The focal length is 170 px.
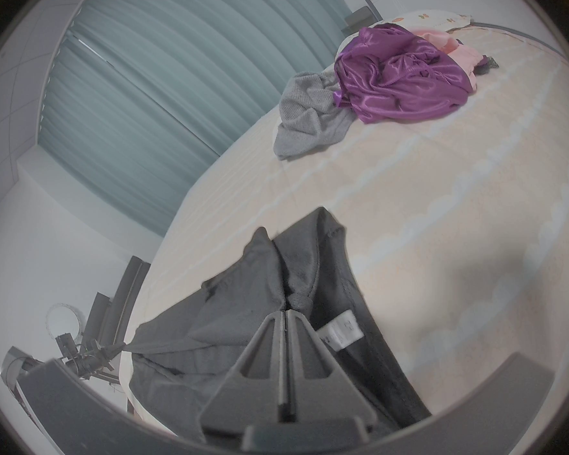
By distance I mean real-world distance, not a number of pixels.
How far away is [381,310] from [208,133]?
166.9 centimetres

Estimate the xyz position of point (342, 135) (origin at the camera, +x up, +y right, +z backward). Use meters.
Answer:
(0.140, 0.089, -0.228)

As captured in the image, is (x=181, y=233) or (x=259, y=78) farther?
(x=259, y=78)

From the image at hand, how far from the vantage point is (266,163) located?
1.216 ft

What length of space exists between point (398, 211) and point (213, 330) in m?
0.212

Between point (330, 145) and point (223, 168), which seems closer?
point (330, 145)

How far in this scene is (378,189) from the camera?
0.147 metres

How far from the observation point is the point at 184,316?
0.226 m

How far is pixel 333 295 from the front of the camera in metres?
0.115

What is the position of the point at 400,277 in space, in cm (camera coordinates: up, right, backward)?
(-3.4, 8.0, -9.9)

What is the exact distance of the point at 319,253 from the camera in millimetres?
134

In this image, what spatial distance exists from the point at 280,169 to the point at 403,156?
20.7cm

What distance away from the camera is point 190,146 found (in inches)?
53.14

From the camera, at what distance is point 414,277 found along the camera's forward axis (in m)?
0.093

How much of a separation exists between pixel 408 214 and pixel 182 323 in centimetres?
33.5

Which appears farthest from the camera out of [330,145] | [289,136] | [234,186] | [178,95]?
[178,95]

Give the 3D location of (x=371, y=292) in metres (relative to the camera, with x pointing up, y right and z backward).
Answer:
(-0.046, 0.062, -0.107)

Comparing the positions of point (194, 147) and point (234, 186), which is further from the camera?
point (194, 147)

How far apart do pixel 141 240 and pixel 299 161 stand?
8.703 ft

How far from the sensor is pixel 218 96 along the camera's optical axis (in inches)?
42.89

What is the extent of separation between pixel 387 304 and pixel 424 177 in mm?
114

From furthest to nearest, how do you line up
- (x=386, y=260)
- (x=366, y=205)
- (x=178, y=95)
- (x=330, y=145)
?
(x=178, y=95)
(x=330, y=145)
(x=366, y=205)
(x=386, y=260)

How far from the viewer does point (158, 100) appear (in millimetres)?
1000
